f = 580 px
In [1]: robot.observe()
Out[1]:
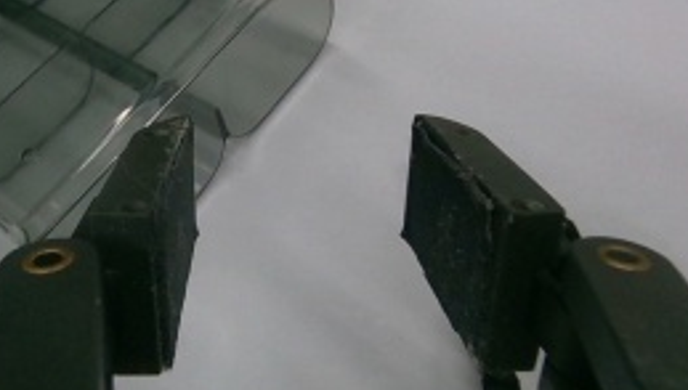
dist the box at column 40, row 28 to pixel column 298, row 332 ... 138 millimetres
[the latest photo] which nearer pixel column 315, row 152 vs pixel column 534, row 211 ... pixel column 534, row 211
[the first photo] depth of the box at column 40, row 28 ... 188 millimetres
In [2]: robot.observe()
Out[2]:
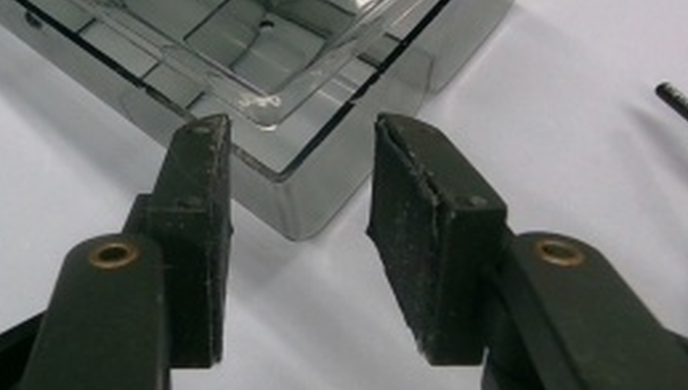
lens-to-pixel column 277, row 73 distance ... 182 millimetres
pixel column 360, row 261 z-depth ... 155 millimetres
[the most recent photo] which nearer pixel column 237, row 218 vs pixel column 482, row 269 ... pixel column 482, row 269
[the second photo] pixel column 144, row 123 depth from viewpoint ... 165 millimetres
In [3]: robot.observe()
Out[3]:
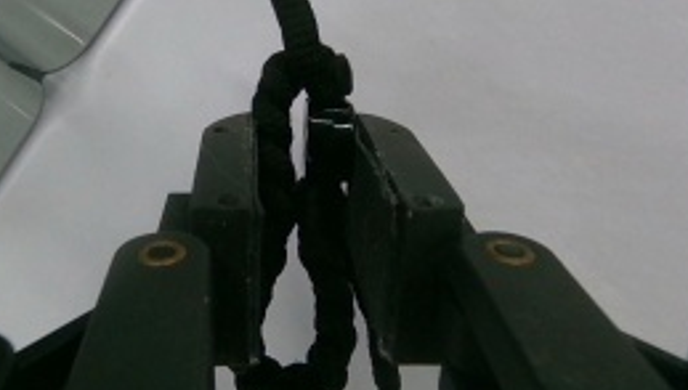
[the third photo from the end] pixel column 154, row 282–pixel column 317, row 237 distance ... 96 millimetres
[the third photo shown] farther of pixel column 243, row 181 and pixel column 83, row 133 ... pixel column 83, row 133
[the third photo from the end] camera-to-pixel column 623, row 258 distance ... 74 millimetres
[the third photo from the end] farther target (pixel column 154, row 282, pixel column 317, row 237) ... pixel column 317, row 237
